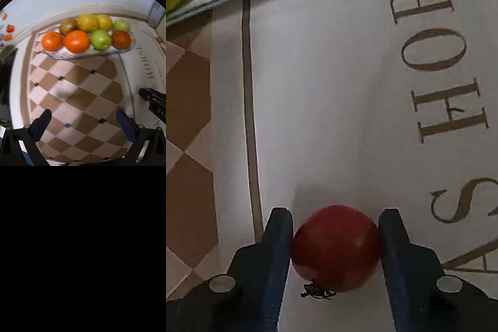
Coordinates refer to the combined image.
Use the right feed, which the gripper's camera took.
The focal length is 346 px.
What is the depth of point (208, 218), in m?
0.153
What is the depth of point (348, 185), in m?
0.138
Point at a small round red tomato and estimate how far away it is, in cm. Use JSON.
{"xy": [335, 248], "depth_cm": 10.9}
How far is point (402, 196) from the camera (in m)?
0.131
